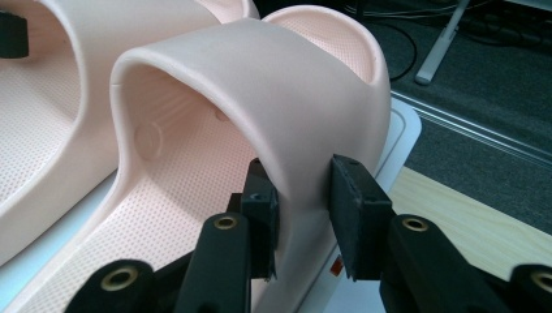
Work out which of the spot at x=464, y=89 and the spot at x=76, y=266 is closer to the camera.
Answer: The closer one is the spot at x=76, y=266.
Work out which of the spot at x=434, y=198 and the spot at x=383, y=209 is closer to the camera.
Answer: The closer one is the spot at x=383, y=209.
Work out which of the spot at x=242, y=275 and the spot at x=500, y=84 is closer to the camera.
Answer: The closer one is the spot at x=242, y=275.
